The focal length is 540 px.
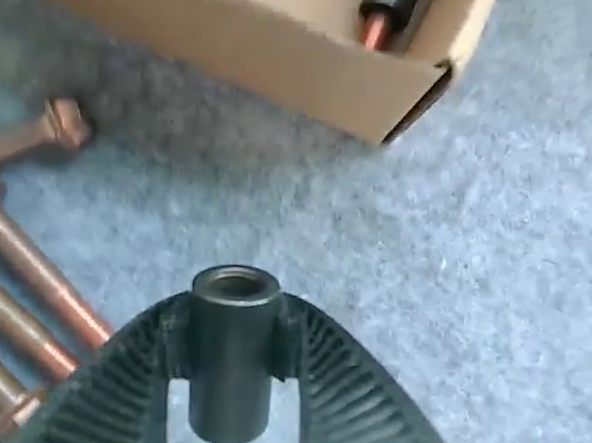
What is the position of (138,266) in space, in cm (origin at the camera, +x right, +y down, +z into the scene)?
(-5.1, 1.5, 17.6)

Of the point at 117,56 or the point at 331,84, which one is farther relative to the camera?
the point at 117,56

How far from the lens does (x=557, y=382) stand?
0.603 feet

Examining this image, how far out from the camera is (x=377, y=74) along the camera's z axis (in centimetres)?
14.2

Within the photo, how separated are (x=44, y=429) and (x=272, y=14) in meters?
0.101

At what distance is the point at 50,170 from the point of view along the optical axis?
0.583 feet

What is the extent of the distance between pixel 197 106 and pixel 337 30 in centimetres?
5.7

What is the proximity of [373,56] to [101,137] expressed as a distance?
97mm

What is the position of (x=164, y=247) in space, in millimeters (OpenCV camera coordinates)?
(-43, 9, 178)

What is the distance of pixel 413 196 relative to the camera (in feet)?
0.620

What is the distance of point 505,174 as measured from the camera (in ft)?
0.636

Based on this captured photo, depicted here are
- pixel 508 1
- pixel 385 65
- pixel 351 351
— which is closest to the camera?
pixel 351 351

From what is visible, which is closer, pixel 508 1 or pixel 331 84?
pixel 331 84

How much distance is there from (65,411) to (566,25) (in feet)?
0.692

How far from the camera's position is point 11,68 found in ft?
0.592

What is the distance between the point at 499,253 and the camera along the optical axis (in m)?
0.189

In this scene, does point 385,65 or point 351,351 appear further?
point 385,65

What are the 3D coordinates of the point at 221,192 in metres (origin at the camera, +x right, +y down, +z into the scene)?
(-0.025, -0.010, 0.182)

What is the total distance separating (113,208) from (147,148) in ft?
0.075

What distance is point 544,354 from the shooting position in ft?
0.607

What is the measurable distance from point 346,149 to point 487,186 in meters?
0.052

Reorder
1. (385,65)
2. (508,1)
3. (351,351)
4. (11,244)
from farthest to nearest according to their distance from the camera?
1. (508,1)
2. (11,244)
3. (385,65)
4. (351,351)

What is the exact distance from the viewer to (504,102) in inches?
7.79
